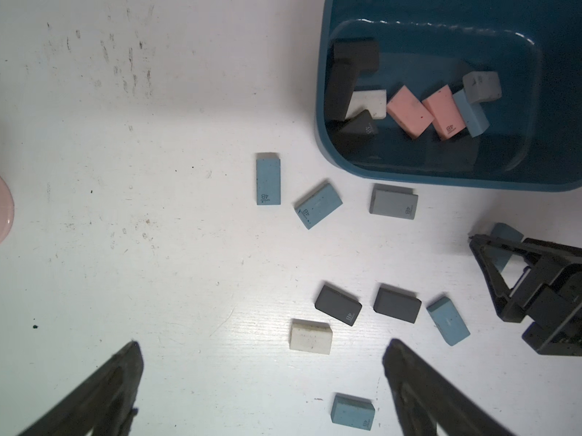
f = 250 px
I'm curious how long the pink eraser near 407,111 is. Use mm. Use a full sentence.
The overall length of the pink eraser near 407,111 works out to 44 mm.
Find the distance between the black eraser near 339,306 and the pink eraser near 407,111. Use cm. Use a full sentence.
The black eraser near 339,306 and the pink eraser near 407,111 sit about 19.9 cm from each other.
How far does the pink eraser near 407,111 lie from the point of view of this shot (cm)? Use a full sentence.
The distance from the camera to the pink eraser near 407,111 is 24.2 cm.
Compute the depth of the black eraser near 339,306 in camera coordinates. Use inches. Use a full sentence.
Along the camera's viewing axis, the black eraser near 339,306 is 10.3 in out.
